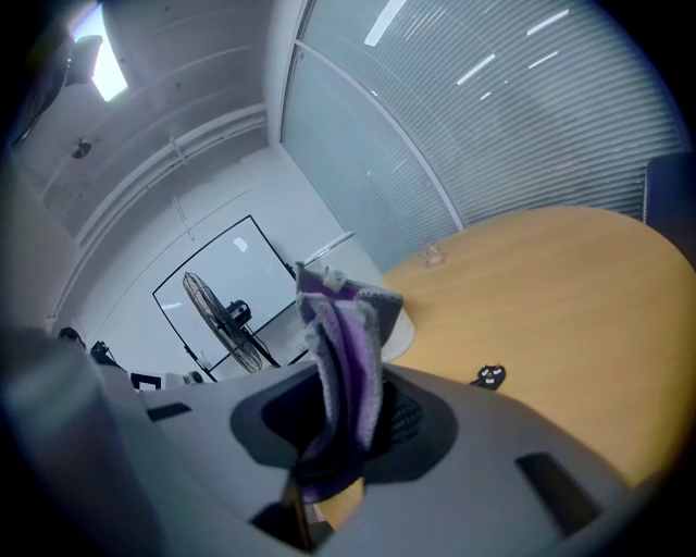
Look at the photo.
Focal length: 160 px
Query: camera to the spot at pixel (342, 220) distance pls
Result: 5.4 feet.
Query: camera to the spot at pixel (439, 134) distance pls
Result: 1.8 feet.
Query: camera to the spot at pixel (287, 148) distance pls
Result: 4.9 feet.
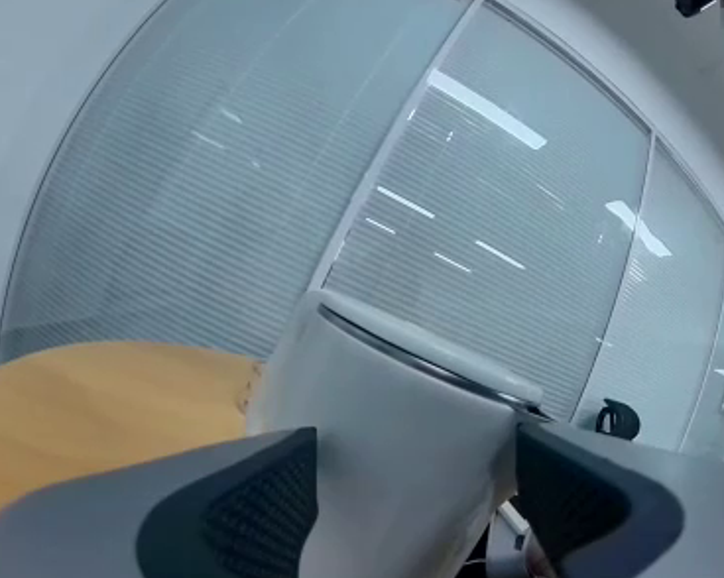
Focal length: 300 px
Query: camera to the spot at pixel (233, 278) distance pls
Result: 2.9 feet.
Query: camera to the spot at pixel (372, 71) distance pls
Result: 3.0 feet.
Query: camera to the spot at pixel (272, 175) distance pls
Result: 2.9 feet.
